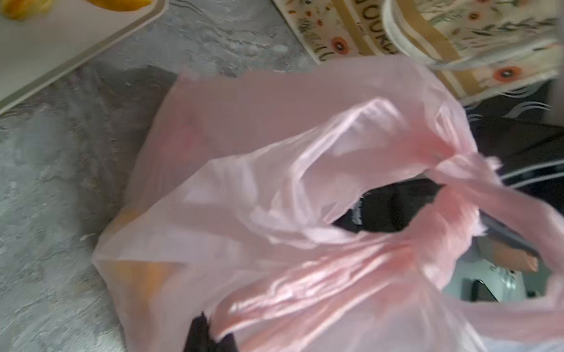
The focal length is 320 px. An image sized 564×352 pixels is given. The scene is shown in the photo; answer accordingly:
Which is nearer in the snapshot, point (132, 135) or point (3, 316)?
point (3, 316)

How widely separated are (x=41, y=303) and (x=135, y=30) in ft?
0.918

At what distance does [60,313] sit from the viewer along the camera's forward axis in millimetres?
257

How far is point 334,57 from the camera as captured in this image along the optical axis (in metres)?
0.547

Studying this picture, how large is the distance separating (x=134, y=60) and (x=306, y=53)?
306 millimetres

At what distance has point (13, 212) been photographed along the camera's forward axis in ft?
0.781

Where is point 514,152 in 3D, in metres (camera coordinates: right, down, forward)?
(0.114, -0.012, 0.190)

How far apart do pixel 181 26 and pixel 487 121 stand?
331mm

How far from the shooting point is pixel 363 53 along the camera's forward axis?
50.6 cm

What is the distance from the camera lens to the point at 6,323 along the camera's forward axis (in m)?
0.229

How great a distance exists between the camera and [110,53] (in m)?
0.314

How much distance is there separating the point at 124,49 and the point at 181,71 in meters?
0.072

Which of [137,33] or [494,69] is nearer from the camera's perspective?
[137,33]

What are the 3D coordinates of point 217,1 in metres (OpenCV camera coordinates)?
(-0.092, -0.233, 0.430)

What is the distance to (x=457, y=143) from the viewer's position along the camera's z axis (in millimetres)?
160

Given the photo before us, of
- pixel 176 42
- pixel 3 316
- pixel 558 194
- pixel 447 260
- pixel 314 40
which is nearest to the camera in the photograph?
pixel 447 260

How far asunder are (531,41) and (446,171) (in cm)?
32.2

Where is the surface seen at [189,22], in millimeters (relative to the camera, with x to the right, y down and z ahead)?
(-123, -189, 391)

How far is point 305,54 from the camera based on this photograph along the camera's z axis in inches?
21.51

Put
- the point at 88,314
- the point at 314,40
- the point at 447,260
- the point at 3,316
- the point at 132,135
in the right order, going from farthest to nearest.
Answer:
the point at 314,40 > the point at 132,135 > the point at 88,314 > the point at 3,316 > the point at 447,260

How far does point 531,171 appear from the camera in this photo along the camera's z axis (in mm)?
184

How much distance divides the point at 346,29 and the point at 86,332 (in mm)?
486

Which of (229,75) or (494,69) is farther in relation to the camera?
(494,69)
